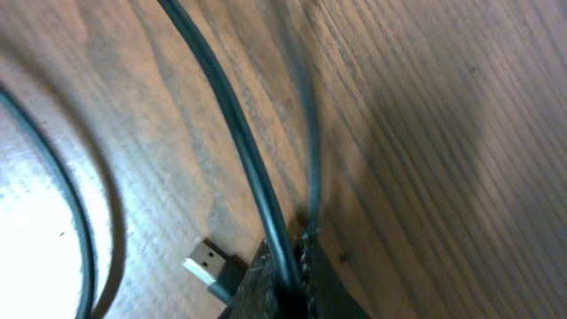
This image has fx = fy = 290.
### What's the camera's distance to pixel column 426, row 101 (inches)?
5.3 inches.

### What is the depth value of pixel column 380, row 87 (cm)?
13.1 centimetres.

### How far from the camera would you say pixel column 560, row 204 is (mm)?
146 millimetres.

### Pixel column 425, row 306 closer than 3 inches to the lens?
No.

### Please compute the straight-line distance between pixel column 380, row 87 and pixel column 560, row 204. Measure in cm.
11.3 centimetres.

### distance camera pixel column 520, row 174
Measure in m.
0.142 metres.

